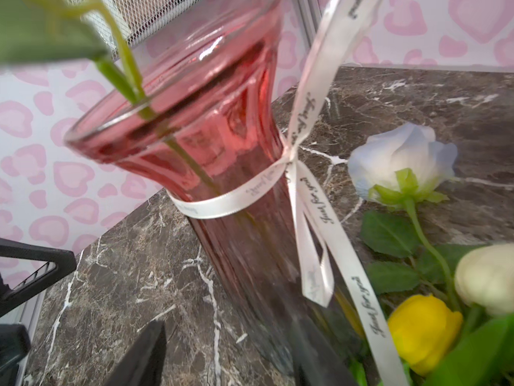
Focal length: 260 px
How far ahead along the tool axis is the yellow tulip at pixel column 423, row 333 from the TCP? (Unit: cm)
Looks like 4.4 cm.
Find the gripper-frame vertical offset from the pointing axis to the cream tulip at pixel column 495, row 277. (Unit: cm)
The TCP, moving up or down in gripper coordinates to center on the cream tulip at pixel column 495, row 277, needs to go 2.4 cm down.
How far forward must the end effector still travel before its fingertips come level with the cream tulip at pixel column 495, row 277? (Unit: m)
0.053 m in the pointing direction.
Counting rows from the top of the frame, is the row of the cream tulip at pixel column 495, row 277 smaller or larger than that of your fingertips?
The row number is smaller for the cream tulip at pixel column 495, row 277.
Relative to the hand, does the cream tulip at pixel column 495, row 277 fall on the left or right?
My answer: right.
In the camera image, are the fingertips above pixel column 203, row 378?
Yes.
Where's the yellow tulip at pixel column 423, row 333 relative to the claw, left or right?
Should be right.
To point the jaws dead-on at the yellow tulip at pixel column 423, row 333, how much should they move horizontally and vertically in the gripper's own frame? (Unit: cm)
Move 12.4 cm to the right and 5.8 cm down.
